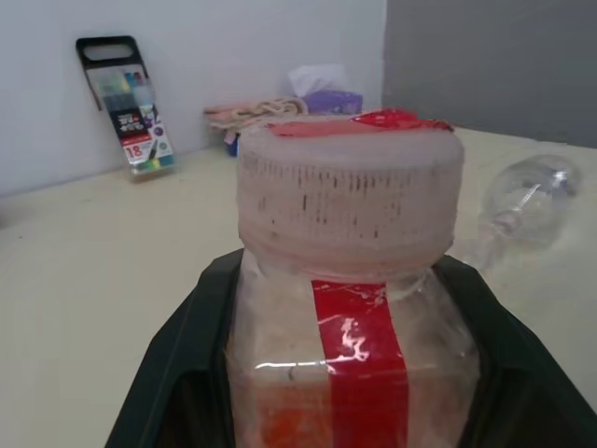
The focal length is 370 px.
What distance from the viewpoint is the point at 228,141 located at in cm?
56.4

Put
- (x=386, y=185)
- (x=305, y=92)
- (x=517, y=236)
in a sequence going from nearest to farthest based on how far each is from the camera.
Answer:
(x=386, y=185), (x=517, y=236), (x=305, y=92)

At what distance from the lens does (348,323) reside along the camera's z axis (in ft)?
0.20

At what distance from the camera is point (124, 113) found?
0.49 metres

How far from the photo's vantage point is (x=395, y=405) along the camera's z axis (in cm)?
6.1

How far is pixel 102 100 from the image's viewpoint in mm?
478

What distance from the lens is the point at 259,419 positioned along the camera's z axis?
62 mm

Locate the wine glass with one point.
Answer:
(524,205)

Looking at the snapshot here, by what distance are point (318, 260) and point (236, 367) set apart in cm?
2.3

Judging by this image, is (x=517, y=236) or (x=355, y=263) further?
(x=517, y=236)

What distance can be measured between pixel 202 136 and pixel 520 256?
0.50 m

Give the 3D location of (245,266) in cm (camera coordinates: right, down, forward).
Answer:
(-1.1, 0.8, 7.4)

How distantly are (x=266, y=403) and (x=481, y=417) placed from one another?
0.04 m

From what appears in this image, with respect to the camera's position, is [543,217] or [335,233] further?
[543,217]

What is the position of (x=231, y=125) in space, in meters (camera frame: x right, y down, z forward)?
(-0.099, -0.149, 0.547)

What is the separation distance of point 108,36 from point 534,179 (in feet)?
1.75

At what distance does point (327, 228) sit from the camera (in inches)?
2.39

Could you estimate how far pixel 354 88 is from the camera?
0.80 m
